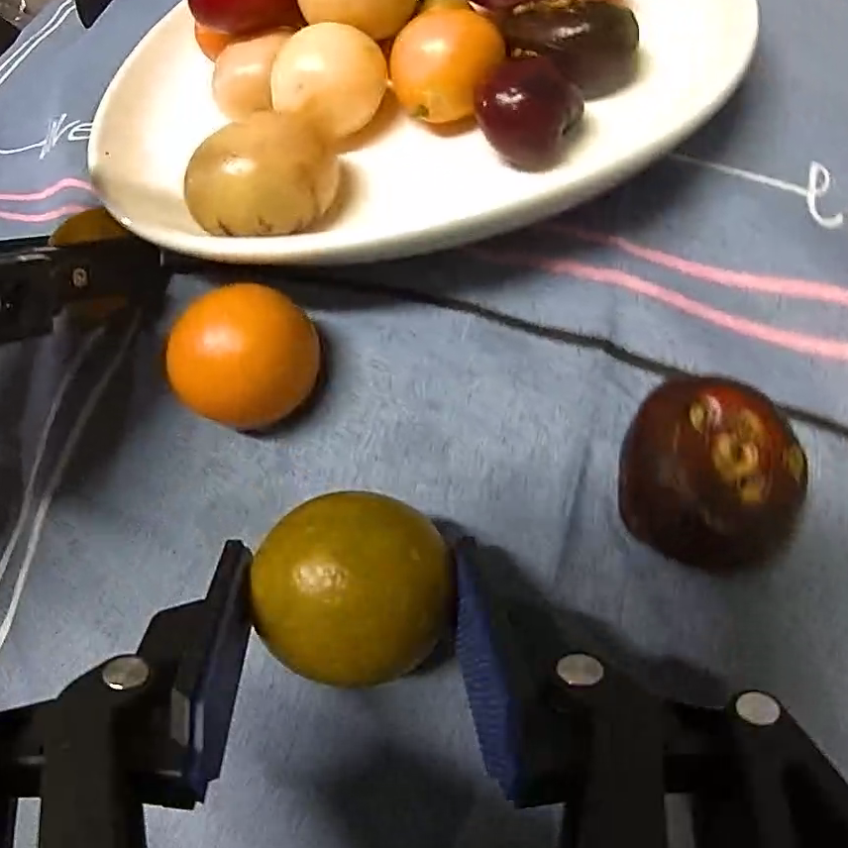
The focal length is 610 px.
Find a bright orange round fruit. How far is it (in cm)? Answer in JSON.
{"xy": [242, 356], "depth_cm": 14.2}
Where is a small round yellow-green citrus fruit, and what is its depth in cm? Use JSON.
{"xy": [351, 588], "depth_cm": 9.8}
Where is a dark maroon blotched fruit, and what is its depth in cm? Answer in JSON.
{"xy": [712, 472], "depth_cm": 9.9}
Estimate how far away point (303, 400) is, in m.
0.162
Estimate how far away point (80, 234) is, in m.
0.184
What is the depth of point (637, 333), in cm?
13.4
